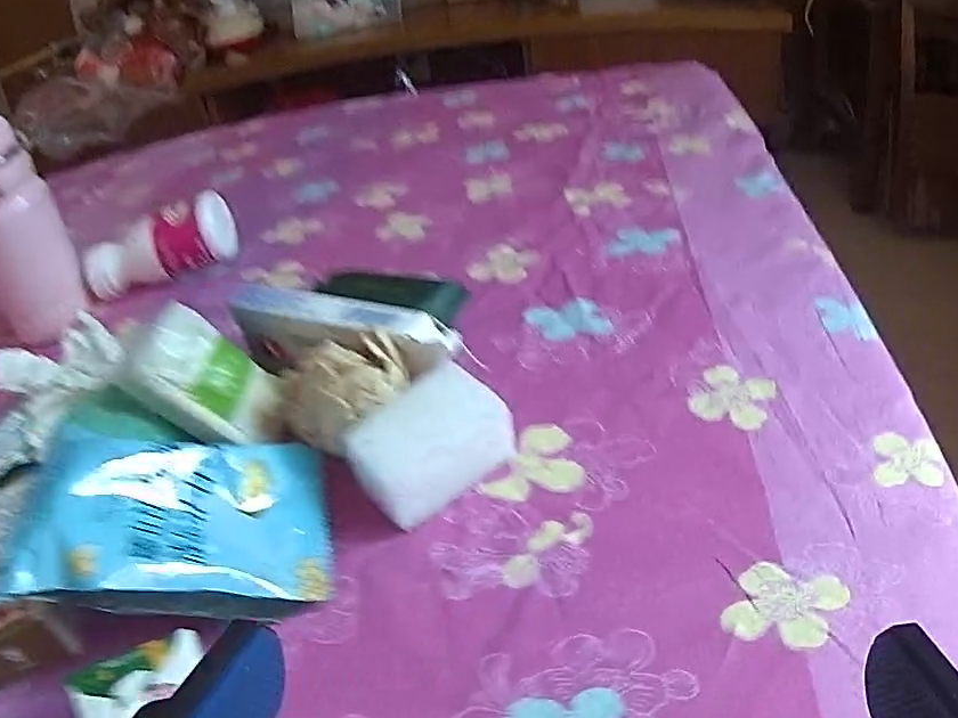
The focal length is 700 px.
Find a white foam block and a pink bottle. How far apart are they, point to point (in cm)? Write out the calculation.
White foam block: pixel (440, 434), depth ~ 25.3 cm
Pink bottle: pixel (22, 239), depth ~ 34.7 cm
Gap in the image plane ~ 33.7 cm
Depth gap = 34.7 - 25.3 = 9.4 cm
Straight-line distance = sqrt(gap in the image plane**2 + depth gap**2) = sqrt(33.7**2 + 9.4**2) = 35.0 cm
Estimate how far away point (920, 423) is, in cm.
28.3
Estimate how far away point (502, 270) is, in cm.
39.2
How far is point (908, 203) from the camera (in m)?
1.24
